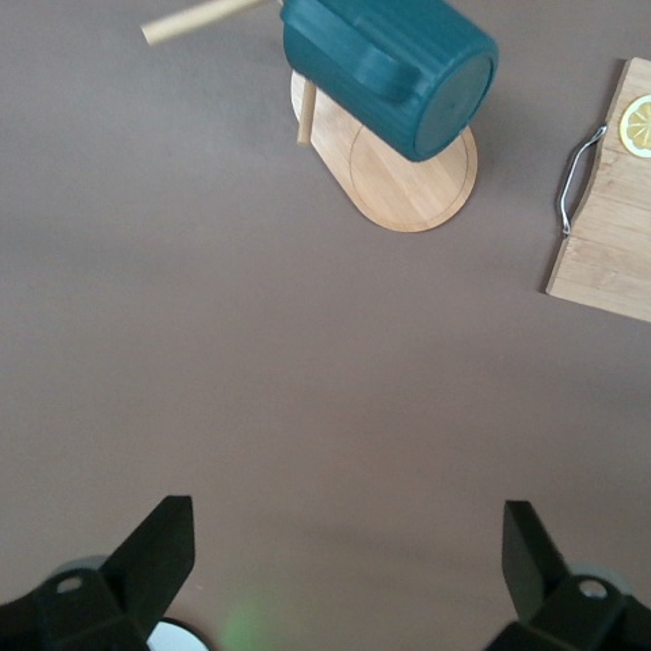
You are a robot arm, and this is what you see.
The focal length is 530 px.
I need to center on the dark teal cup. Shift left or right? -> Right.
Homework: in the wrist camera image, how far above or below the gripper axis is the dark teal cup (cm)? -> 18.1 cm up.
